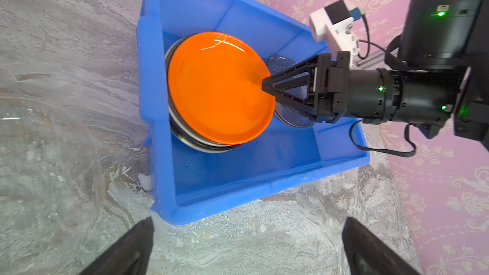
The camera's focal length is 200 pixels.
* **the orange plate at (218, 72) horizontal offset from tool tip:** 3.8 cm to the left
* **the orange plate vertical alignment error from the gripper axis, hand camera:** 1.6 cm up
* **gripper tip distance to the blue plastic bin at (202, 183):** 17.3 cm
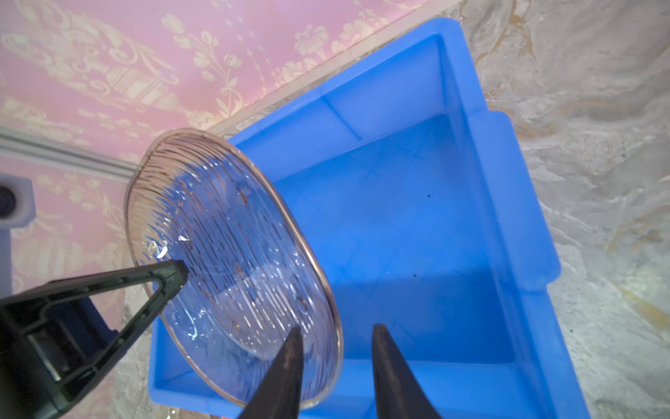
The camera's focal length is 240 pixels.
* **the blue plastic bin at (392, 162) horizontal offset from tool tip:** 6.3 cm to the right
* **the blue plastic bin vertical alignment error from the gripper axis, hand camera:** 1.0 cm up
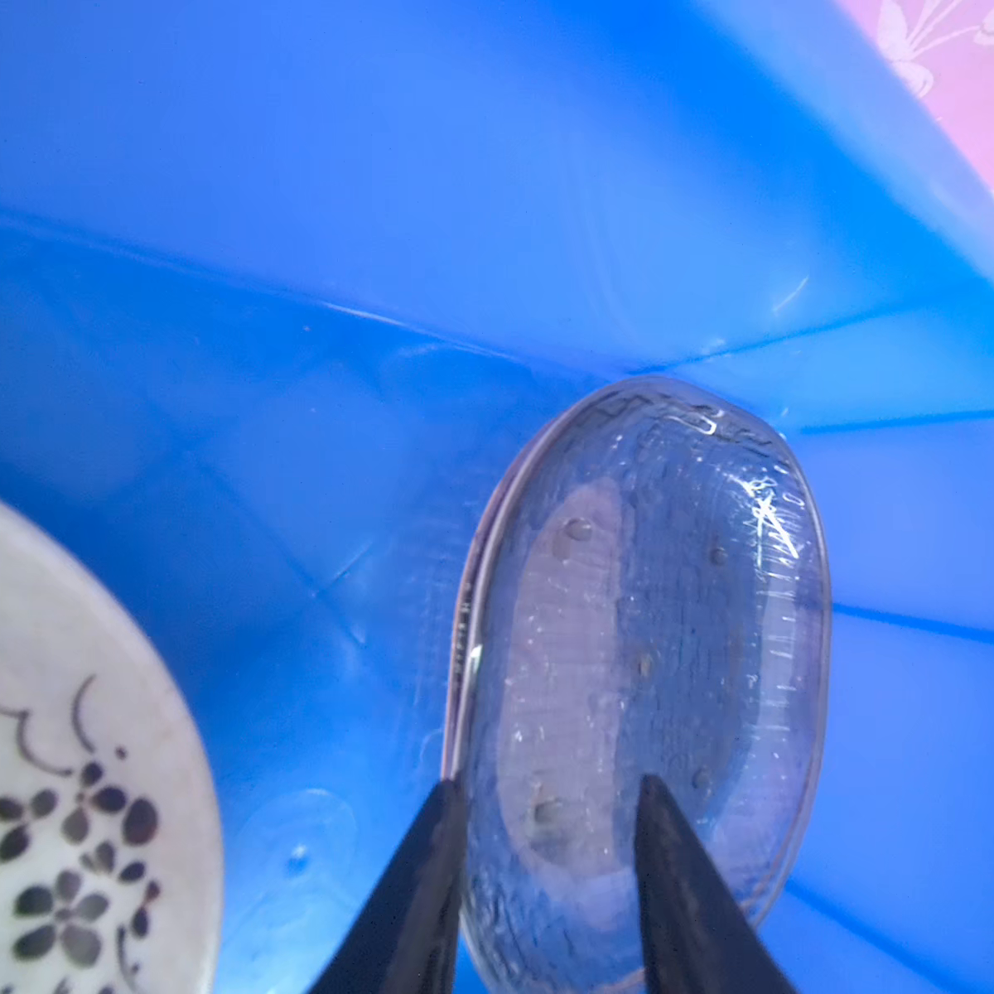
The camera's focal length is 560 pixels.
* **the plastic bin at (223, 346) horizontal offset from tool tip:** 6.1 cm to the left
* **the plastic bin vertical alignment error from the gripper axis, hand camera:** 6.3 cm up
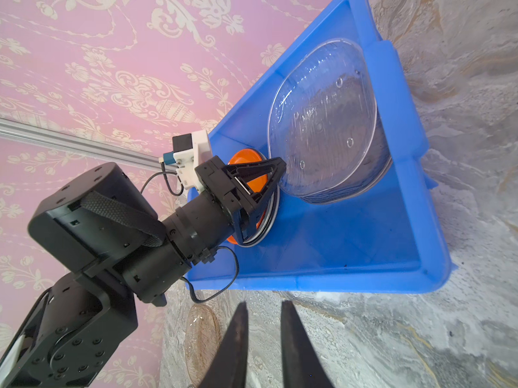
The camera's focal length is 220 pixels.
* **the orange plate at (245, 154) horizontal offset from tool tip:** 2.5 cm to the left
